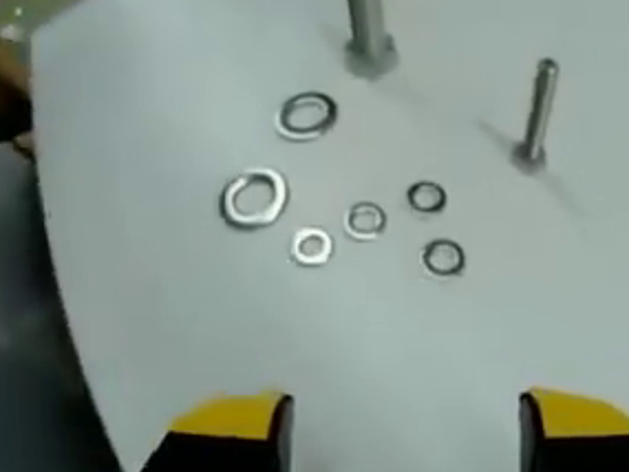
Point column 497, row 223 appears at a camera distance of 197 mm.
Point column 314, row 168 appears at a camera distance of 235 mm.
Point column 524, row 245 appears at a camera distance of 189 mm.
